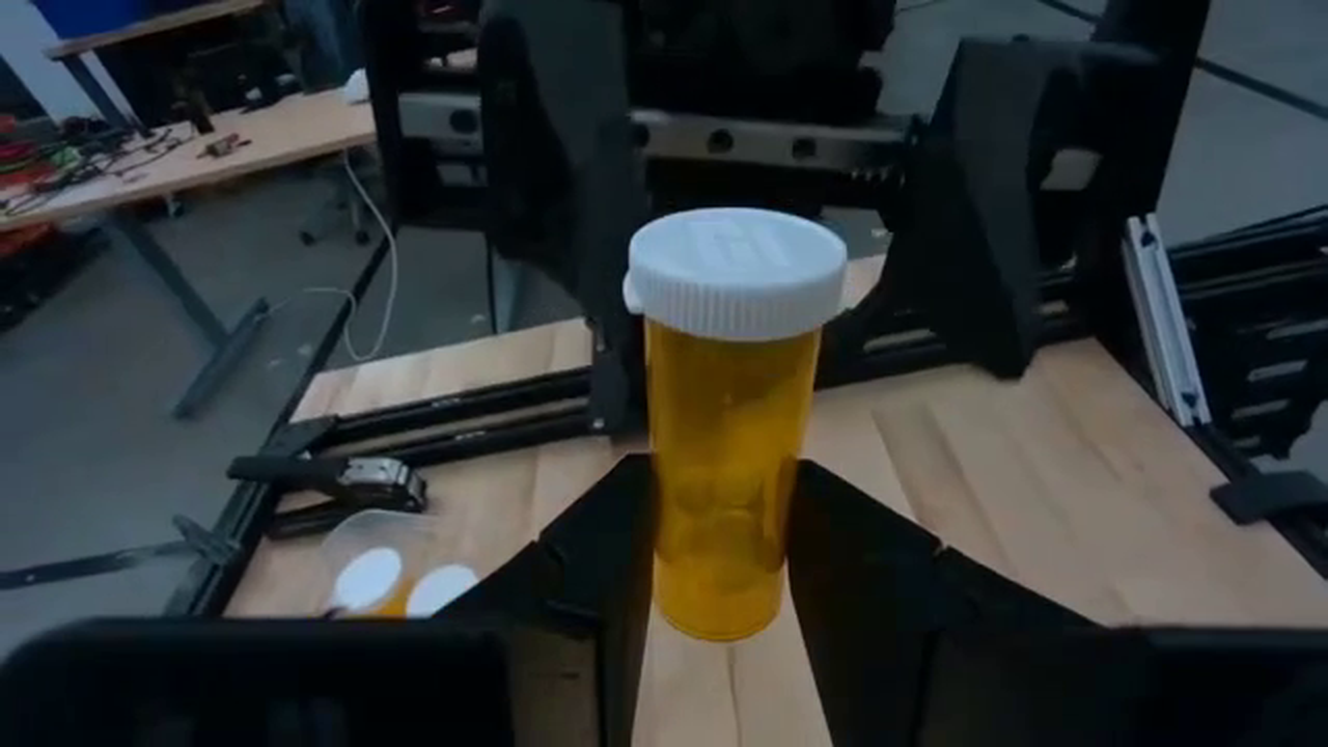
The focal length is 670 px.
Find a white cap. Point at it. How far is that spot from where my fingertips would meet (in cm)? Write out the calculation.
Where the fingertips would meet: pixel (730, 497), depth: about 11.0 cm
White cap: pixel (735, 268), depth: about 7.6 cm
Ahead = object depth - fingertip depth = 7.6 - 11.0 = -3.4 cm
Right of the fingertips: about -0.3 cm
Down from the fingertips: about -3.2 cm
Total distance = sqrt(ahead^2 + right^2 + down^2) = sqrt((-3.4)^2 + (-0.3)^2 + (-3.2)^2) = 4.7 cm
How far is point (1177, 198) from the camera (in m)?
2.160
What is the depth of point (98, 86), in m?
4.006
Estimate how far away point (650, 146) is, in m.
0.160
